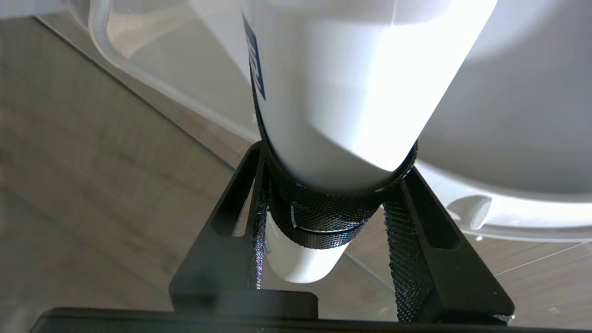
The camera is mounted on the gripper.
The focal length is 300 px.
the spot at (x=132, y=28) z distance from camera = 0.207 m.
